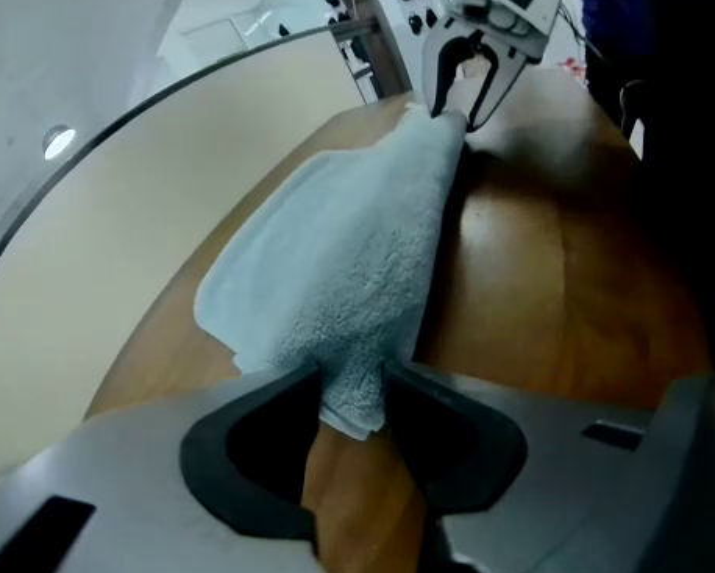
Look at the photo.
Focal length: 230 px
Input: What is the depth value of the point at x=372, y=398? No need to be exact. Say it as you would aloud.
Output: one hundred eleven millimetres
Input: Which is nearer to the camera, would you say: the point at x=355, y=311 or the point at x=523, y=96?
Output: the point at x=355, y=311
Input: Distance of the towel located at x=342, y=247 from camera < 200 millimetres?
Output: yes
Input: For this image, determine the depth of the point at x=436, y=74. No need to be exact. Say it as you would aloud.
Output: one hundred eighty-two millimetres
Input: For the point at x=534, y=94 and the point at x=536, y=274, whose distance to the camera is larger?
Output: the point at x=534, y=94
